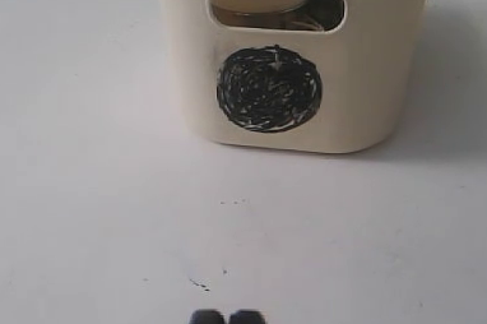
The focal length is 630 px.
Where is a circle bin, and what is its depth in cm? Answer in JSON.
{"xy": [301, 89], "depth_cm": 38.5}
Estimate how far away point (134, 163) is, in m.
0.43
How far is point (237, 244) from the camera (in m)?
0.36
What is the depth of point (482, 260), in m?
0.34
